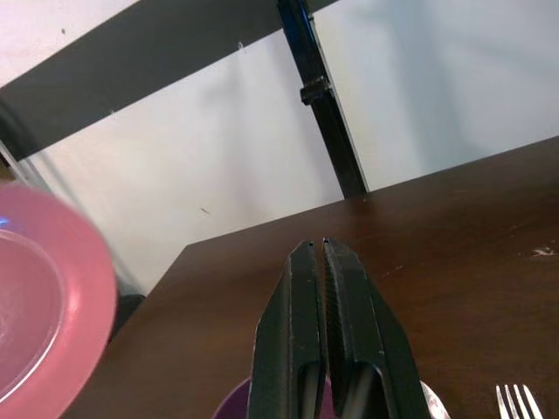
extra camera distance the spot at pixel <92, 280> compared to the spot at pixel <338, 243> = 15.4cm
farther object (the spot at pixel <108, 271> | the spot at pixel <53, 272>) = the spot at pixel <108, 271>
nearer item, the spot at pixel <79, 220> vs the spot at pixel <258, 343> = the spot at pixel <258, 343>
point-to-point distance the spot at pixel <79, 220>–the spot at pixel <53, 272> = 4.6cm
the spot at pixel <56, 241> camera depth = 24.5cm
